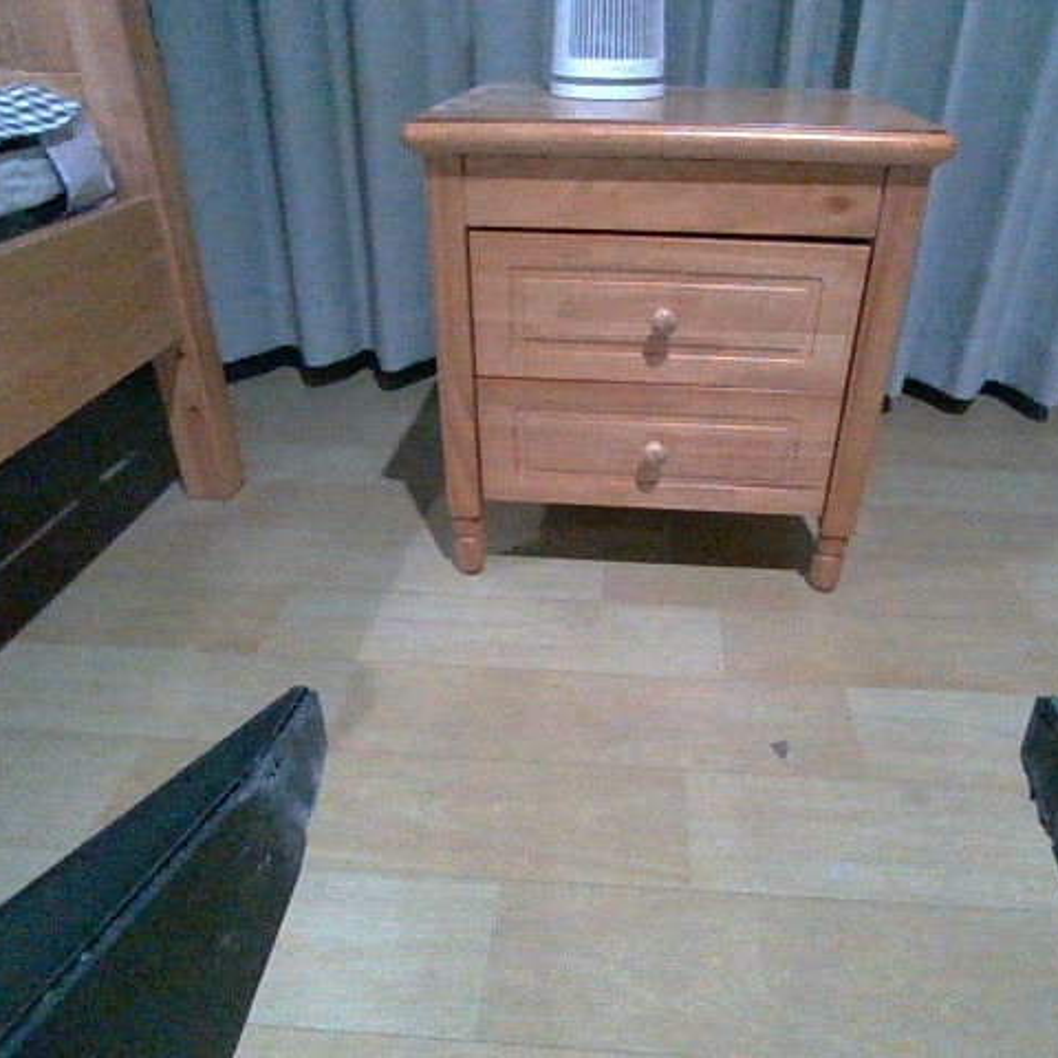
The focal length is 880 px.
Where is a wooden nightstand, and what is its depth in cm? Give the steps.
Pixel: (673, 274)
Edge pixels: (439, 327), (892, 343)
Size in pixels = √((892 − 439)² + (343 − 327)²) = 453 px
Real size ≈ 42.2 cm
Distance from the camera = focal length × real size / size in pixels = 880 × 42.2 / 453 = 82.0 cm
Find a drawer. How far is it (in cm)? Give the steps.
Pixel: (565, 307)
Edge pixels: (471, 301), (857, 319)
Size in pixels = √((857 − 471)² + (319 − 301)²) = 386 px
Real size ≈ 35.7 cm
Distance from the camera = focal length × real size / size in pixels = 880 × 35.7 / 386 = 81.4 cm
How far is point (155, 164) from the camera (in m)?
0.900
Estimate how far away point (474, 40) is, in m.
1.012
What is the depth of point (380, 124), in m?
1.095
